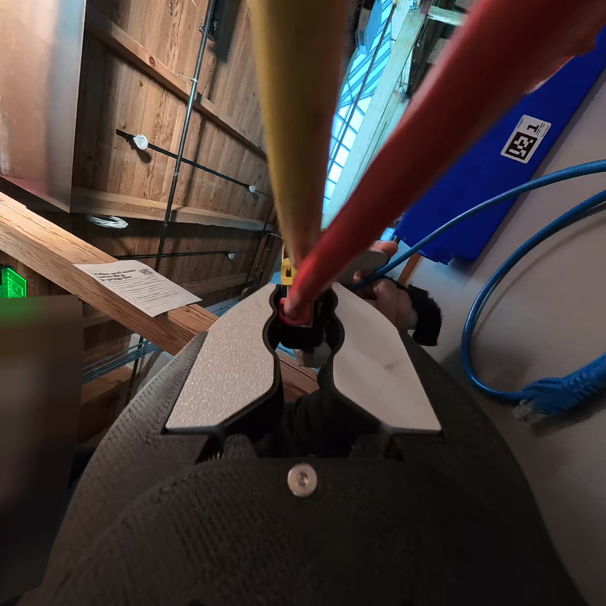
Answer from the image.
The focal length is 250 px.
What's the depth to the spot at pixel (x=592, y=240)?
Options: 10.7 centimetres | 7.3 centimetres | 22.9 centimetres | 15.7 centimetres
15.7 centimetres
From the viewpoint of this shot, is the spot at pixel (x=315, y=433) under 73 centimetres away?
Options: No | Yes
Yes
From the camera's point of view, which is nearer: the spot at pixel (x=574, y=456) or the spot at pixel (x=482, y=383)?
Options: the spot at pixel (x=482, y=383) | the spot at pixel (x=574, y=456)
the spot at pixel (x=574, y=456)
